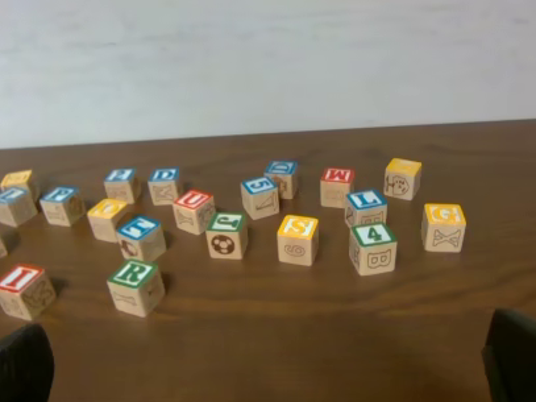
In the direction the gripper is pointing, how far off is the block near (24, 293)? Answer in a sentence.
The approach depth from the fingertips to the block near (24, 293) is about 0.195 metres.
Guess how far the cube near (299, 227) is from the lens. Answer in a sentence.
The depth of the cube near (299, 227) is 0.363 metres.
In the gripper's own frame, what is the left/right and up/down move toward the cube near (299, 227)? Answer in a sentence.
In the gripper's frame, pointing the fingers straight at the cube near (299, 227) calls for a shift of 0.032 metres right and 0.100 metres down.
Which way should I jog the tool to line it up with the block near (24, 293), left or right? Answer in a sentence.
Relative to my fingers, the block near (24, 293) is on my left.
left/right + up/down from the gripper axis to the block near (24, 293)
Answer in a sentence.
To line the gripper up with the block near (24, 293) in its own frame, it should move 0.182 metres left and 0.130 metres down.
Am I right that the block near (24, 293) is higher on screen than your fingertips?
Yes.
